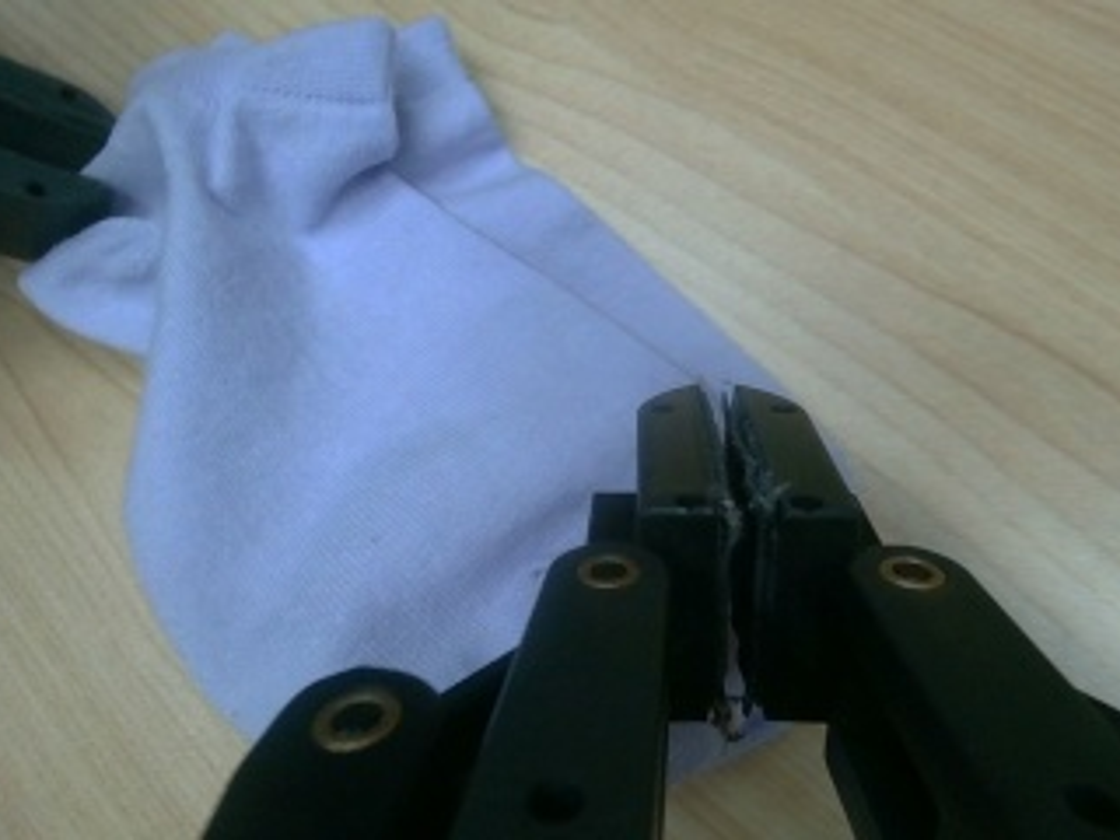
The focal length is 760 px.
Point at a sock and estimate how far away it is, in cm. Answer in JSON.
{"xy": [397, 323], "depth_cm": 13.3}
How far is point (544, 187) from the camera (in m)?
0.156
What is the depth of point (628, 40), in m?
0.171
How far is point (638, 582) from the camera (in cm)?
7.0
